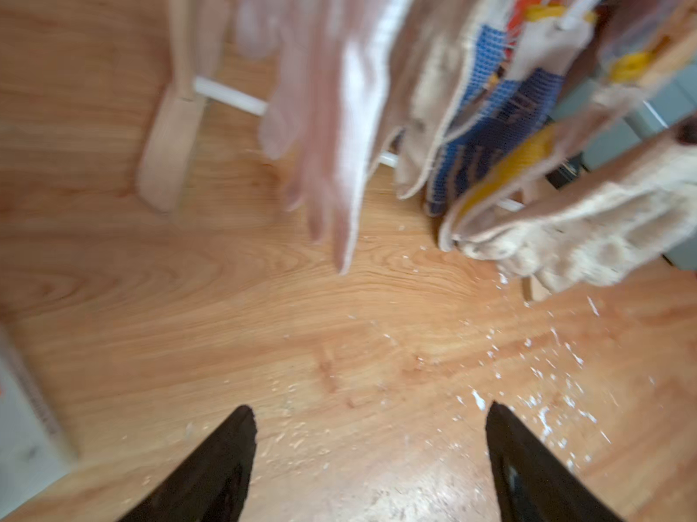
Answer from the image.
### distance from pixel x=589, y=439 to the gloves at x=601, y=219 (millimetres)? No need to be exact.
about 279 millimeters

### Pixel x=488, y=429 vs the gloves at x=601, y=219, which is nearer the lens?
pixel x=488, y=429

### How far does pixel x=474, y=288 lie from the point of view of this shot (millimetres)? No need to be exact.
about 334 millimeters

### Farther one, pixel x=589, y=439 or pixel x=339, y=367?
pixel x=589, y=439

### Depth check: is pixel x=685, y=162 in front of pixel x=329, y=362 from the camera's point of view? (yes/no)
yes

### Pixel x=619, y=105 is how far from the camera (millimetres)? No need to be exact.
about 171 millimeters

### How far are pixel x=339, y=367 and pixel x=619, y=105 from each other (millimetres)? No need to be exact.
about 269 millimeters

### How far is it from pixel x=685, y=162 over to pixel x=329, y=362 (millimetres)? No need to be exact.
about 268 millimeters

